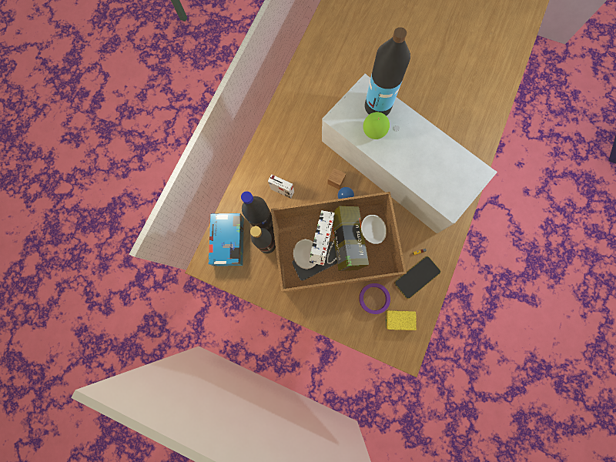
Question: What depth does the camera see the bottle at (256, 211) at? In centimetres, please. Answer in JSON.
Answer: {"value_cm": 99.6}

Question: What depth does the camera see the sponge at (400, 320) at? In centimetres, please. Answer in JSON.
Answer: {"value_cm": 110.4}

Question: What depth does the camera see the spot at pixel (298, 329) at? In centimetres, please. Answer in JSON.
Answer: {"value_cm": 175.1}

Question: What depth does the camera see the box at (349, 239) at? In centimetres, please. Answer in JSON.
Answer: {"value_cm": 107.5}

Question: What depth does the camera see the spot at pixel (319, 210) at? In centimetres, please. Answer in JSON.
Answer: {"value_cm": 118.0}

